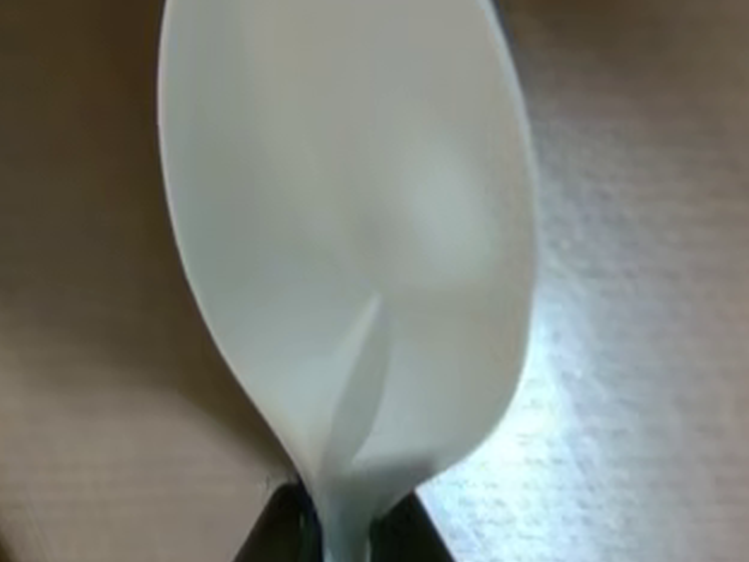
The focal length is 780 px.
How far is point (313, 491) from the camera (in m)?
0.10
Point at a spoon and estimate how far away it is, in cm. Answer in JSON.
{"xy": [349, 162], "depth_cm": 7.6}
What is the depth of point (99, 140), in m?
0.08
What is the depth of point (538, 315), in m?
0.09
